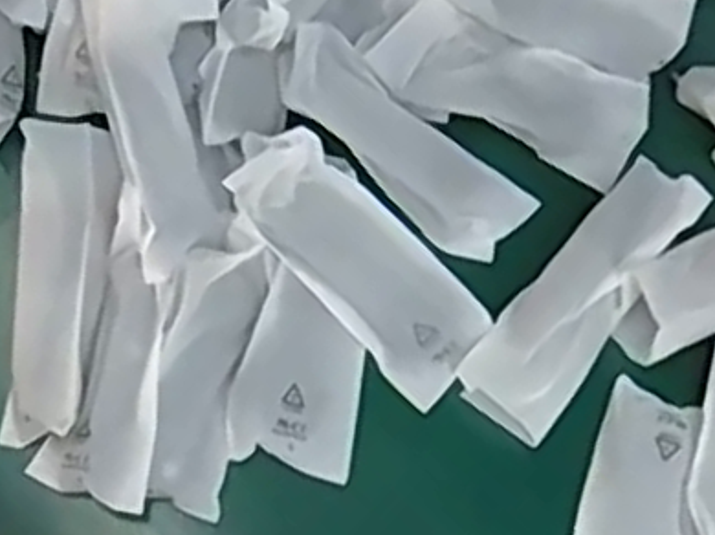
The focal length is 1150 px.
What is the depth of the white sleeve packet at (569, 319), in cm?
55.6
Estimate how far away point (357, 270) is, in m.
0.533
